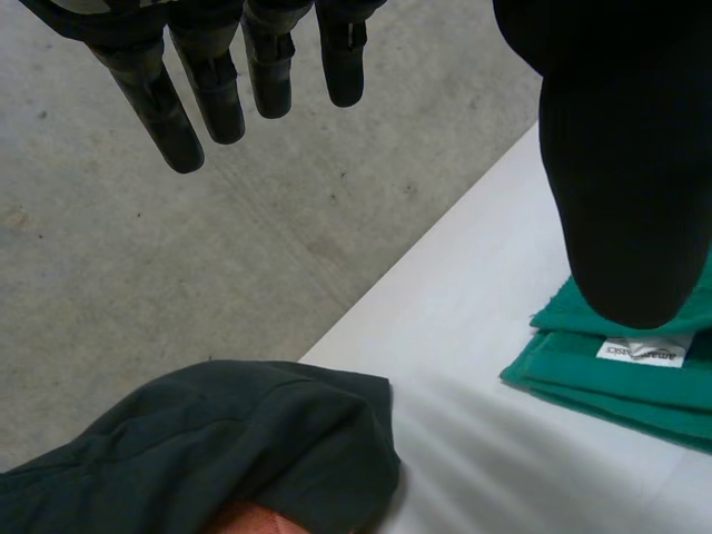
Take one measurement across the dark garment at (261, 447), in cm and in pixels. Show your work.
Real size: about 20.9 cm
Opposite edges: (59, 447), (393, 447)
Size in pixels = 393 - 59 = 334 px
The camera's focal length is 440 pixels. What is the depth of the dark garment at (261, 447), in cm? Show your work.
Distance = focal length * real size / size in pixels = 440 * 20.9 / 334 = 27.5 cm
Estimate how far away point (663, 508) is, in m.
0.186
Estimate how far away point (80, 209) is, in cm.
59.0
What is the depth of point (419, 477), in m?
0.300
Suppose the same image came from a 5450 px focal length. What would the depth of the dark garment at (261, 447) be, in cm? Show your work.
Distance = focal length * real size / size in pixels = 5450 * 20.9 / 334 = 341.0 cm
